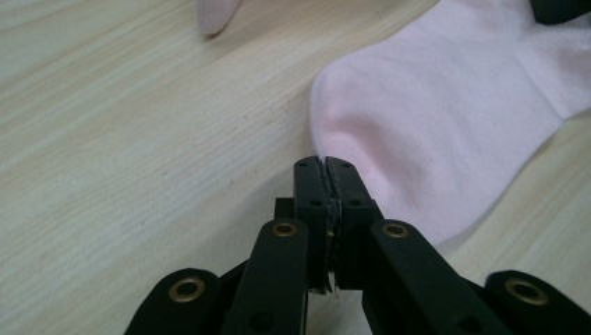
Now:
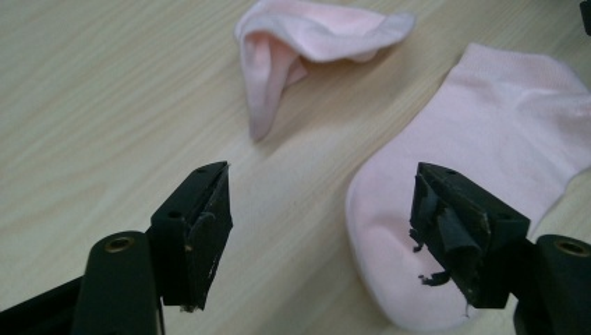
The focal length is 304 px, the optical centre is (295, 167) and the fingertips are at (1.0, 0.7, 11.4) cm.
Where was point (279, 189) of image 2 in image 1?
[227, 96]
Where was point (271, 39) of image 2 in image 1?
out of view
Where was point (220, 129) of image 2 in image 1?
[162, 19]
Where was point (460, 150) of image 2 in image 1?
[452, 66]
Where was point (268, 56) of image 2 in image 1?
out of view
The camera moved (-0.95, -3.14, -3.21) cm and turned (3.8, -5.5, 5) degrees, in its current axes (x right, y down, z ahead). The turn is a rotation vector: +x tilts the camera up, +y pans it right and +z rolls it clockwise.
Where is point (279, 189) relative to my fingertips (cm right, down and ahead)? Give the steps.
Same point in image 1: (227, 96)
Lens distortion: small
With the camera's turn undone = (227, 96) rotated by (-3.8, 5.5, -5) degrees = (253, 123)
Disparity in y = 123 − 189 = -66 px
Pixels from centre = 123 − 167 = -44 px
Depth = (focal length × move down − pixels from centre × move ahead) / disparity = (304 × (-3.14) − (-44) × (-3.21)) / (-66) = (-954.56 − 141.24) / (-66) = -1095.8 / (-66) = 16.6 cm
Right of the camera = (x − centre x) × depth / focal length = (279 − 295) × 16.6 / 304 = -0.9 cm
Down from the camera = (y − centre y) × depth / focal length = (189 − 167) × 16.6 / 304 = 1.2 cm
Offset = (right, down, depth) − fingertips = (-0.9, 1.2, 16.6) − (1.0, 0.7, 11.4) = (-1.9, 0.5, 5.2) cm
If I closed now, would that point be between the fingertips? no
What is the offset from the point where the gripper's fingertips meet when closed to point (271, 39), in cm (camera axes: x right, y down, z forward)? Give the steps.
Same point in image 1: out of view, so can't triangulate
Depth by eye ≈ 15.3 cm
Right of the camera = (x − centre x) × depth / focal length = (271 − 295) × 15.3 / 304 = -1.2 cm
Down from the camera = (y − centre y) × depth / focal length = (39 − 167) × 15.3 / 304 = -6.4 cm
Offset = (right, down, depth) − fingertips = (-1.2, -6.4, 15.3) − (1.0, 0.7, 11.4) = (-2.2, -7.1, 3.9) cm
If I closed now, would that point be between the fingertips? no
